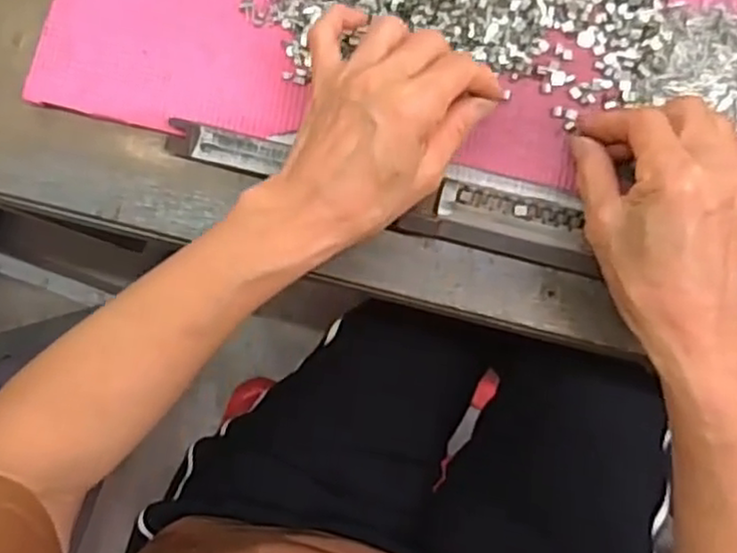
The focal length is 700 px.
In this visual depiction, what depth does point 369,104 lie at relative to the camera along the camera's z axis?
0.324m

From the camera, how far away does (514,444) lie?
24.13 inches

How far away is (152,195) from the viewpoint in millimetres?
403

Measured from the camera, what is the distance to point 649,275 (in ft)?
1.116

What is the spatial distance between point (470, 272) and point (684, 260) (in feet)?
0.371

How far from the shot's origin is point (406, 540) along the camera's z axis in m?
0.580

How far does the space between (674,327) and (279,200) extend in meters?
0.189

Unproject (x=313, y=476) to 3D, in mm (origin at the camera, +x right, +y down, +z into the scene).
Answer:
(-49, 158, 579)

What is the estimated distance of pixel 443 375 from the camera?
0.622 metres

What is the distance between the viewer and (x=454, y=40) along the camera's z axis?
0.401 m

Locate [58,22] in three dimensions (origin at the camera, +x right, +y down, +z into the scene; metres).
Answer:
(-0.191, -0.155, 0.393)

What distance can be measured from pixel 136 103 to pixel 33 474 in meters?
0.208

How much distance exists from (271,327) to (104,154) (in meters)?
0.715

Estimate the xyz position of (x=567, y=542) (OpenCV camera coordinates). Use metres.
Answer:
(0.146, 0.200, 0.583)

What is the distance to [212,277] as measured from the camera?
1.101 feet

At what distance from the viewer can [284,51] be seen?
398mm
